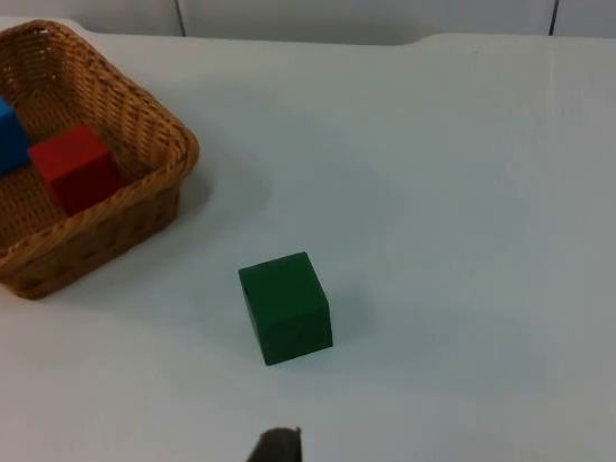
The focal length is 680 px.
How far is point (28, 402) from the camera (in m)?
0.456
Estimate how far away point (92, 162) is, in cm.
51.6
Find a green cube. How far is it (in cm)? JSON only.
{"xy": [284, 305], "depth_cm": 43.5}
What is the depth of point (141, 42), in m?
0.741
